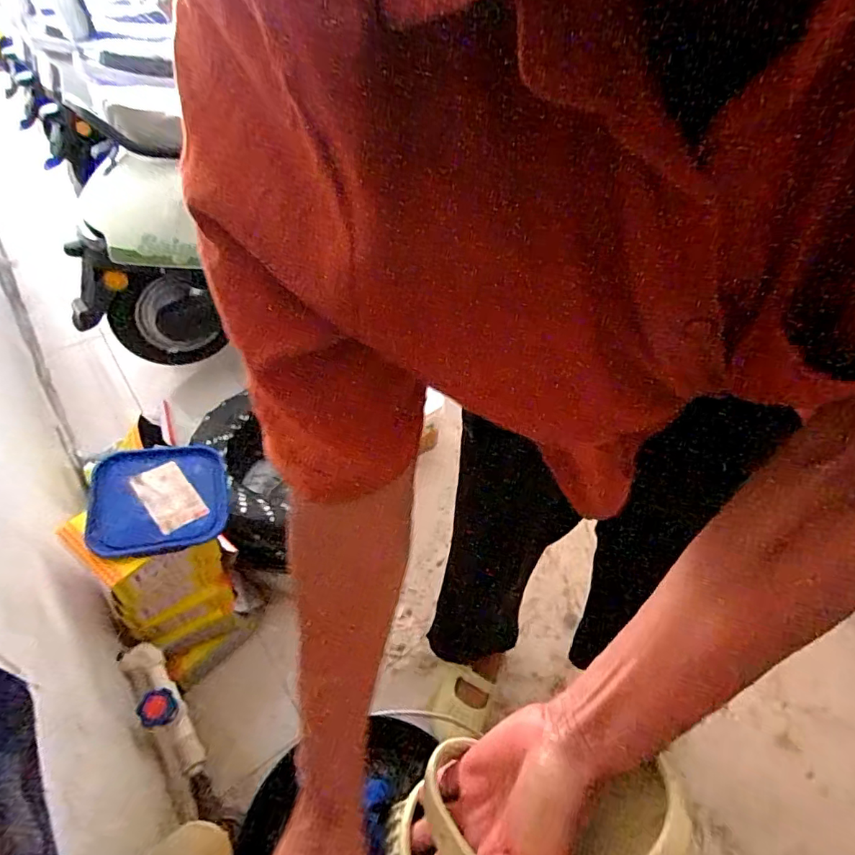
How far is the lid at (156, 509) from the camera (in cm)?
82.5
